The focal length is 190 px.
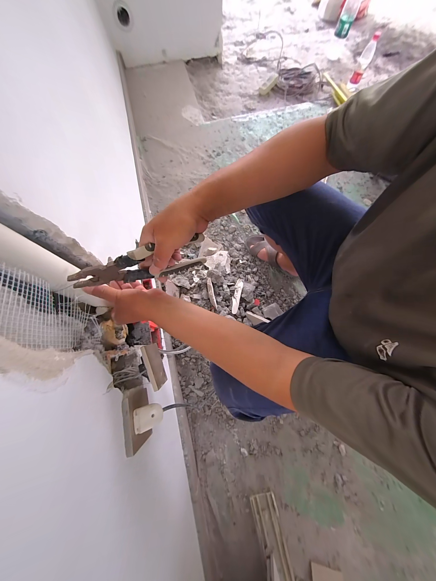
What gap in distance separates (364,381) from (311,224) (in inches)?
12.09

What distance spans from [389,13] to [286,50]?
3.061ft

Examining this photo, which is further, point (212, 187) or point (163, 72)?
point (163, 72)

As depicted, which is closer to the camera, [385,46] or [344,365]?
[344,365]

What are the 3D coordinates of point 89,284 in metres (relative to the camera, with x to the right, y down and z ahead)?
(-0.193, -0.009, 0.281)

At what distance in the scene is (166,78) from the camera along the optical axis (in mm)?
1227

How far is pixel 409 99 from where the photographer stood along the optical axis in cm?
18.6

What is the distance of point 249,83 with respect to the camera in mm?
1239

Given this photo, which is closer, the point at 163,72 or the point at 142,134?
the point at 142,134

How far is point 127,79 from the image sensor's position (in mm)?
1162

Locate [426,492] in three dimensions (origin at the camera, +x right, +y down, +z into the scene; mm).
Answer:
(169, 164, 151)

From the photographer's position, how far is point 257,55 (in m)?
1.322

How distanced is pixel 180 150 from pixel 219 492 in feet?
4.795

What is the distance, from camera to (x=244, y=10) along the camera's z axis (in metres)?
1.558

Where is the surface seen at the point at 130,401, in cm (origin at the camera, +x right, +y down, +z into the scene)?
(-15.7, 20.0, 33.7)

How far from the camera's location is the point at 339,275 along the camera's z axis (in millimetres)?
322

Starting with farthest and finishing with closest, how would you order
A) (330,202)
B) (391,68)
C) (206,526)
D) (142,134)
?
(391,68) > (142,134) > (206,526) > (330,202)

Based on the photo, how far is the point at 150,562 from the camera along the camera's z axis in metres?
0.823

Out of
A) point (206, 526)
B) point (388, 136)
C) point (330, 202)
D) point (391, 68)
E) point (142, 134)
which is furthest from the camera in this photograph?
point (391, 68)

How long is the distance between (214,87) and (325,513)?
218.0 centimetres

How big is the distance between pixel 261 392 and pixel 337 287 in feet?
0.701

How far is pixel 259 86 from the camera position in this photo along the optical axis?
1209mm

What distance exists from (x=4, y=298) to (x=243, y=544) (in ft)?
2.963
